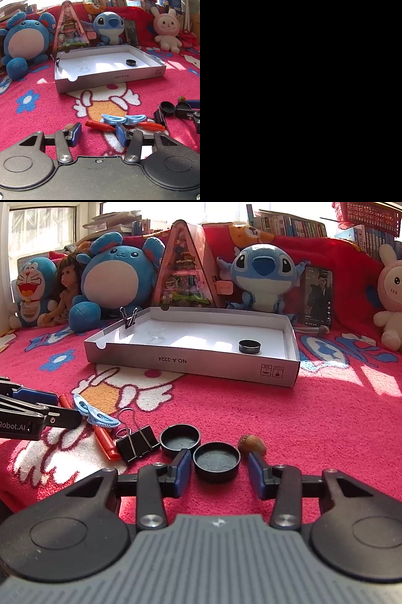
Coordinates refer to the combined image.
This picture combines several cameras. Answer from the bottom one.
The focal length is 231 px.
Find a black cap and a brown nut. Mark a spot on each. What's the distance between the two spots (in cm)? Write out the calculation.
Black cap: at (217, 461), depth ≈ 16.3 cm
Brown nut: at (252, 445), depth ≈ 17.4 cm
Gap in the image plane ≈ 2.9 cm
Depth gap = 17.4 − 16.3 = 1.1 cm
Straight-line distance = √(gap in the image plane² + depth gap²) = √(2.9² + 1.1²) = 3.1 cm
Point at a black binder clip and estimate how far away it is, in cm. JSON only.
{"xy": [137, 441], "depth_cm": 17.6}
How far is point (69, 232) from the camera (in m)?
0.649
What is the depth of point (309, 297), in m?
0.501
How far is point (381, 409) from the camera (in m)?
0.231
